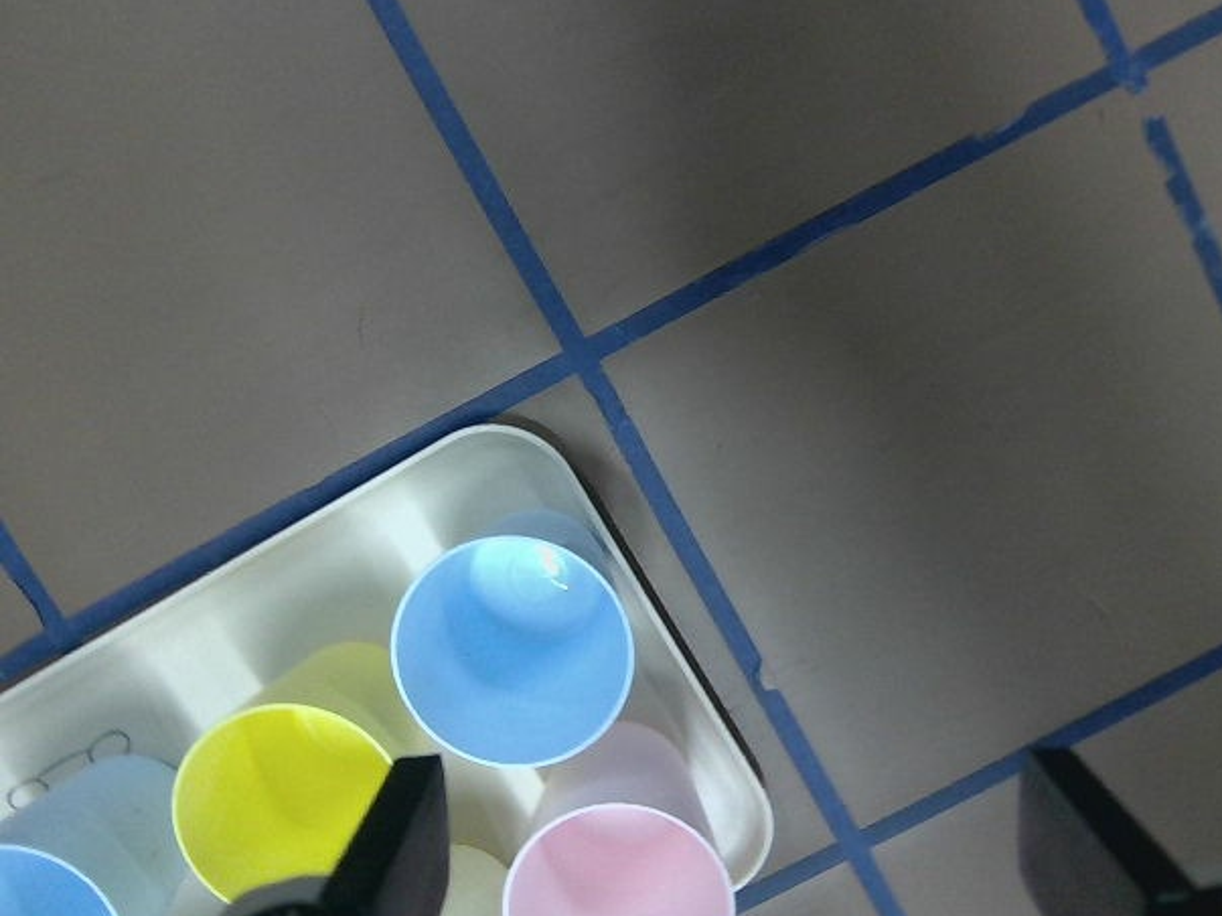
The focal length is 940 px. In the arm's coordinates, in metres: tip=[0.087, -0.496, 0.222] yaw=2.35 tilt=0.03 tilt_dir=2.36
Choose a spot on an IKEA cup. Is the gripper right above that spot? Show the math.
IKEA cup: at (511, 633)
Spot straight below the gripper: (672, 514)
Error right in the picture ≈ -0.066 m
Error up in the picture ≈ -0.044 m
Picture right, in the arm's axes = (cos(yaw), sin(yaw)) = (cos(2.35), sin(2.35)) = (-0.703, 0.711)
Picture up, in the arm's axes = (-sin(yaw), cos(yaw)) = (-0.711, -0.703)
Move = error right × picture right + error up × picture up = -0.066 × (-0.703, 0.711) + (-0.044) × (-0.711, -0.703) = (0.078, -0.016) m
Target = tip + move = (0.087, -0.496) + (0.078, -0.016) = (0.165, -0.512) m
Distance to move = √(0.078² + (-0.016)²) = 0.080 m
Lined up (within 0.02 m)? 0.080 ≥ 0.02, so no
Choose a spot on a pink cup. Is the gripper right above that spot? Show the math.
Pink cup: at (611, 858)
Spot straight below the gripper: (672, 514)
Error right in the picture ≈ -0.028 m
Error up in the picture ≈ -0.123 m
Picture right, in the arm's axes = (cos(yaw), sin(yaw)) = (cos(2.35), sin(2.35)) = (-0.703, 0.711)
Picture up, in the arm's axes = (-sin(yaw), cos(yaw)) = (-0.711, -0.703)
Move = error right × picture right + error up × picture up = -0.028 × (-0.703, 0.711) + (-0.123) × (-0.711, -0.703) = (0.107, 0.067) m
Target = tip + move = (0.087, -0.496) + (0.107, 0.067) = (0.194, -0.429) m
Distance to move = √(0.107² + 0.067²) = 0.126 m
Lined up (within 0.02 m)? 0.126 ≥ 0.02, so no
